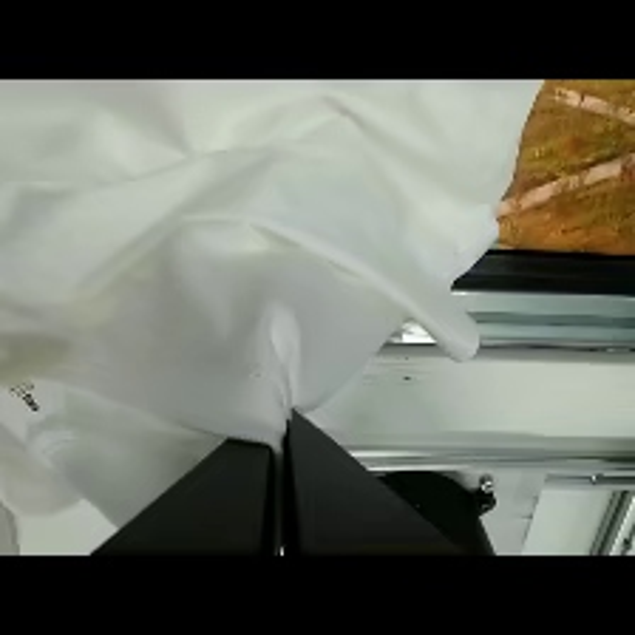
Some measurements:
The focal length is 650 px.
1. is the camera less than 30cm away from the point at (593, 273)
Answer yes or no.
no
2. Is the camera more than 67cm away from the point at (576, 449)? Answer yes or no.
no
3. how far the point at (610, 395) from the point at (593, 273)
approx. 9.4cm
4. Find the distance between the point at (557, 466) and the camera.
approx. 45.6cm
5. Distance of the point at (460, 480) from the lens?
approx. 44.5cm
6. The point at (531, 401) is less than 23cm from camera, true? Answer yes or no.
no
7. How far is the point at (610, 395) from me, looking through this camera?
approx. 44.0cm
8. How far into the scene is the point at (537, 338), counting from the camera?
approx. 42.0cm
